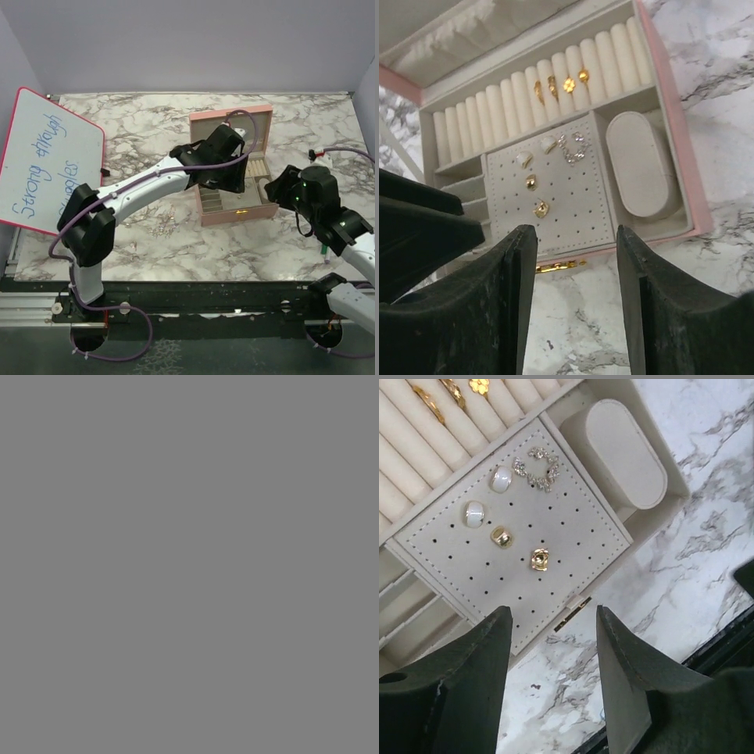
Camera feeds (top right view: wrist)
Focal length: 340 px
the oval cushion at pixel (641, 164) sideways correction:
4.0 cm right
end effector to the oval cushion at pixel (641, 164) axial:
7.2 cm
